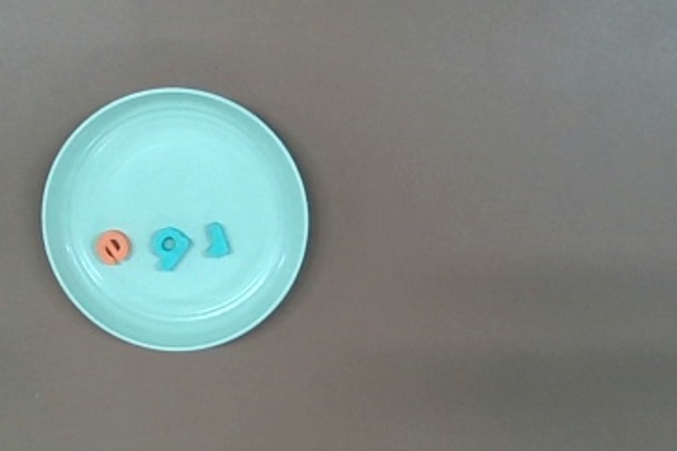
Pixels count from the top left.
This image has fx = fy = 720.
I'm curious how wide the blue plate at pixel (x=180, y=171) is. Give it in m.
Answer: Probably around 0.199 metres.
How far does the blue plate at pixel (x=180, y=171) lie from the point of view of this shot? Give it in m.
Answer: Close to 0.550 metres.
